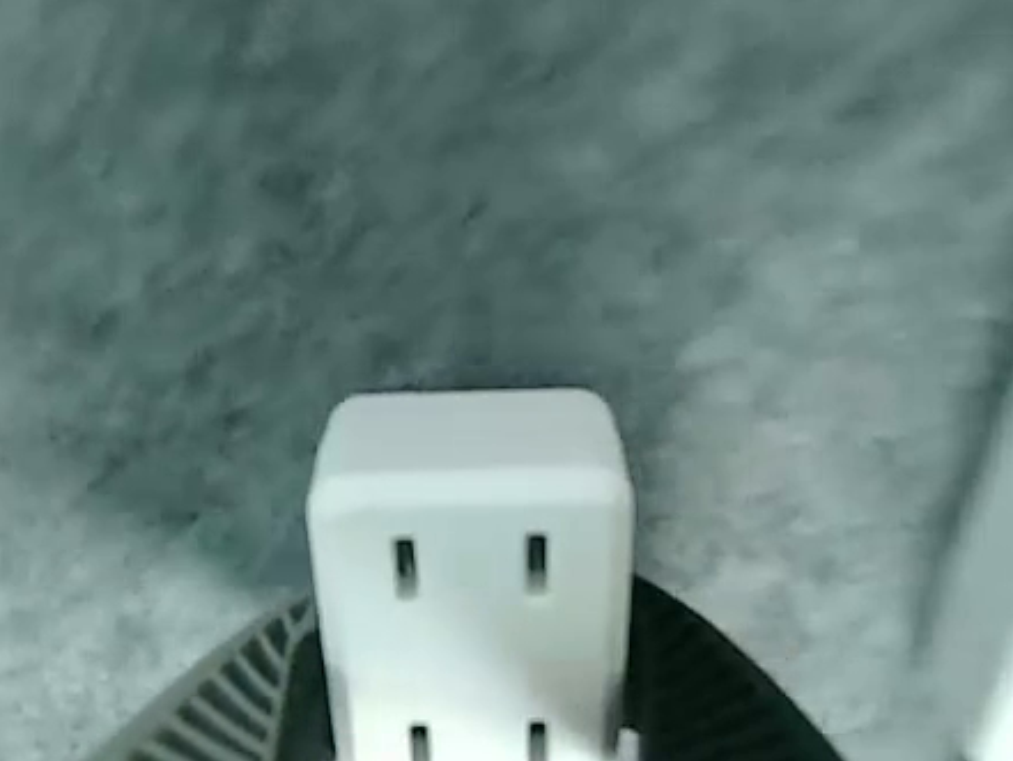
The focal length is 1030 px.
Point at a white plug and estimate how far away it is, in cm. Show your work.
Position in the image: (469, 513)
Opposite edges: (322, 627), (625, 627)
Apparent span = 625 − 322 = 303 px
True span ≈ 3.0 cm
Distance = focal length × true span / apparent span = 1030 × 3.0 / 303 = 10.2 cm
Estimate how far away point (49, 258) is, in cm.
10.5
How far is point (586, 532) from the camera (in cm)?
9.8
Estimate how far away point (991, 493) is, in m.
0.120
